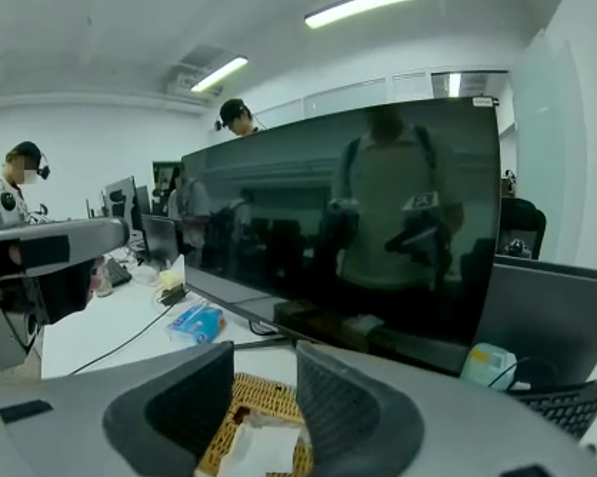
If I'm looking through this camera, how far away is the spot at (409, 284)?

The camera is 10.1 inches from the spot at (409, 284).

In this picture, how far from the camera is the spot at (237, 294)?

I'd say 16.9 inches.

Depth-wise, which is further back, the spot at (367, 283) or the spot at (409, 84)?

The spot at (409, 84) is more distant.

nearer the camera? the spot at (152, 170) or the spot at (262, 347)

The spot at (262, 347) is nearer.

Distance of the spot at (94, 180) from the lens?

Roughly 104.9 inches from the viewpoint.

